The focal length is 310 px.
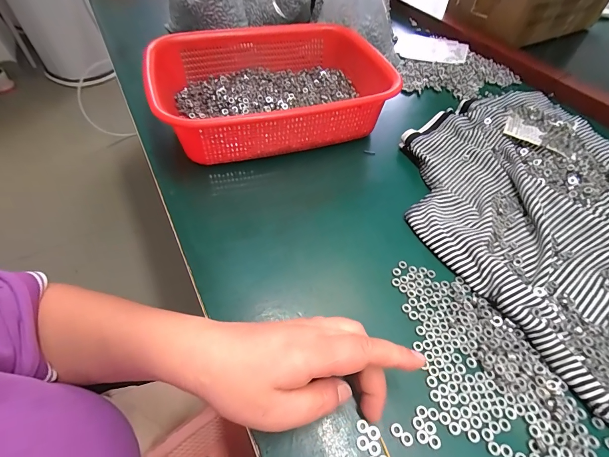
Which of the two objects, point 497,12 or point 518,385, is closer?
point 518,385

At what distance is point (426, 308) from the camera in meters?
0.271

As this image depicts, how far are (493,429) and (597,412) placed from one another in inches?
3.10

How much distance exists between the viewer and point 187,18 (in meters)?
0.517

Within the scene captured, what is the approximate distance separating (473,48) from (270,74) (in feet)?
1.277

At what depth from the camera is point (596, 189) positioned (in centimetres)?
36.3

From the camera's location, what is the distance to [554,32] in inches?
24.06

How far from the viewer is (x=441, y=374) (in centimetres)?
24.0

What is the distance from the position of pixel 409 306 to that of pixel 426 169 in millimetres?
181

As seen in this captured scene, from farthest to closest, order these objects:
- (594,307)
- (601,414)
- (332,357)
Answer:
(594,307)
(601,414)
(332,357)

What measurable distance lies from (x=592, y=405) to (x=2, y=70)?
9.935 ft

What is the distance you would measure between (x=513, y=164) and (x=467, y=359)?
10.46 inches

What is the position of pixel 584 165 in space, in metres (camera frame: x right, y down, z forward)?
(0.340, -0.076, 0.378)

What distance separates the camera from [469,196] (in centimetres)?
35.1

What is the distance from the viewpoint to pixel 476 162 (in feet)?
1.282

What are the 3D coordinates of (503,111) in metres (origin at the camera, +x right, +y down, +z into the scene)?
(0.283, -0.167, 0.444)

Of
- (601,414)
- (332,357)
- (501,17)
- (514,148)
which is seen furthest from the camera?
(501,17)

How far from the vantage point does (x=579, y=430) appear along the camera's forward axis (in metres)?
0.220

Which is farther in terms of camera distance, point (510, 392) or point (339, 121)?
point (339, 121)

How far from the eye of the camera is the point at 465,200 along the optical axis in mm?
347

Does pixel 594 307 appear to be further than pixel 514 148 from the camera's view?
No

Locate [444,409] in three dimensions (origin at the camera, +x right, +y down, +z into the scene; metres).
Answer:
(0.101, 0.130, 0.225)

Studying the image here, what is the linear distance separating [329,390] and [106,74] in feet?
7.164
